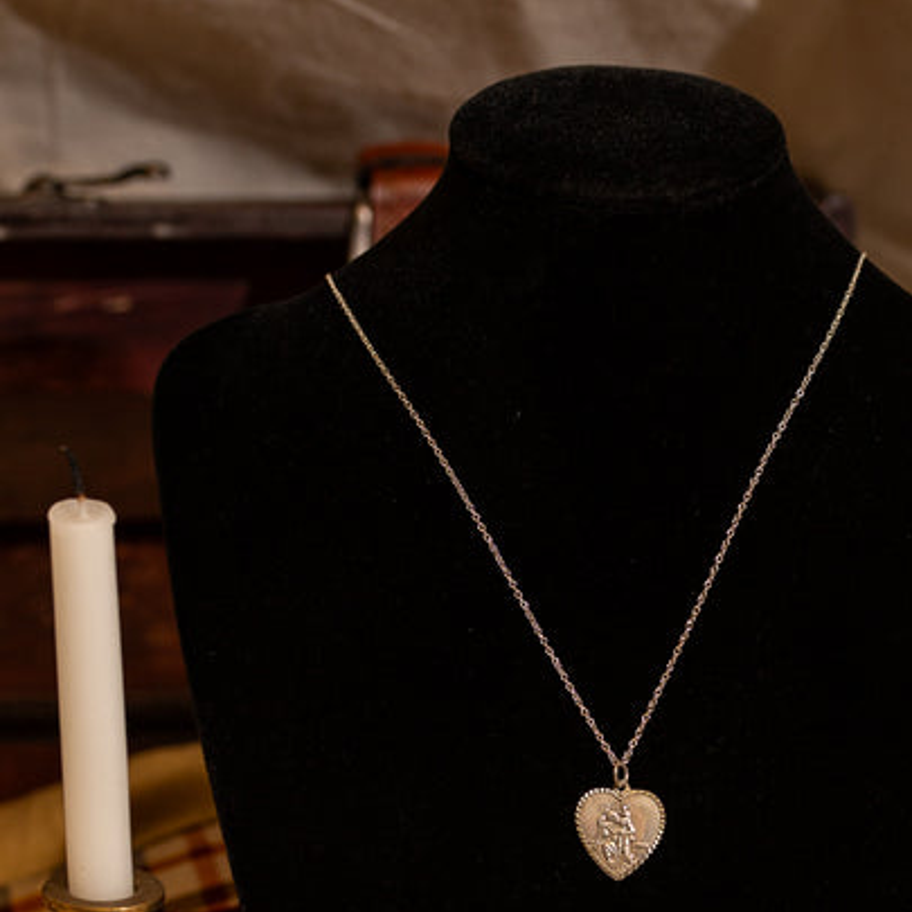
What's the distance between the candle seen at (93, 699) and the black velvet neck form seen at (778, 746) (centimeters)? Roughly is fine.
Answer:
About 13 centimeters.
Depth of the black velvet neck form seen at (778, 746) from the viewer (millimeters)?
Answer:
About 602 millimeters.
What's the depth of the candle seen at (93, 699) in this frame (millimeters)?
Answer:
About 574 millimeters.
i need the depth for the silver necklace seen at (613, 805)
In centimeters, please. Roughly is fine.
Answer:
About 60 centimeters.
